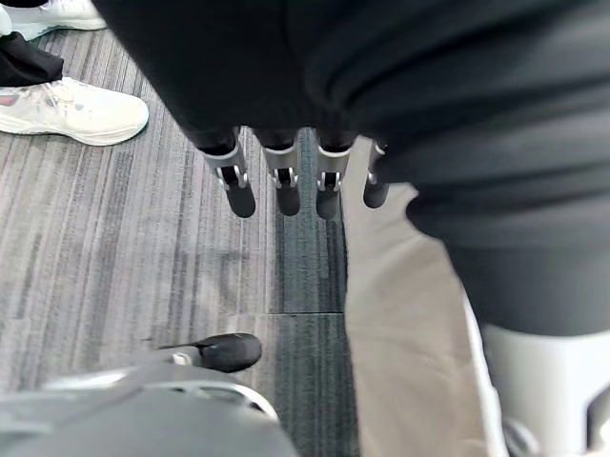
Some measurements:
Input: Distance of the surface at (158,236) from the lens? Give it in mm. Tell me briefly.
Output: I'd estimate 539 millimeters.
Input: Depth estimate for the grey carpet at (115,258), please. Give it in mm. Tell me briefly.
Output: Estimated at 516 millimeters.
Input: Taking depth into account, what's the distance between the grey carpet at (115,258) and the surface at (51,174)? Give it in mm. Tell me briefly.
Output: Roughly 201 millimeters in a straight line.
Input: Find which of the surface at (115,243) and the surface at (488,430) lies farther from the camera. Tell me briefly.
Output: The surface at (115,243) sits farther back.
Input: Estimate the distance between the camera and the surface at (538,283). Give it in mm. Tell me briefly.
Output: The depth is 61 millimeters.
Input: Which is more close to camera, the surface at (51,174) or the surface at (182,407)? Tell me briefly.
Output: The surface at (182,407) is closer to the camera.
Input: How far is the surface at (50,253) from where the picture was taken? Give it in mm. Tell me briefly.
Output: The surface at (50,253) sits about 497 millimeters away.
Input: Say how far the surface at (50,253) is from the surface at (488,430). Give it in mm. Tell me briefly.
Output: Close to 656 millimeters.
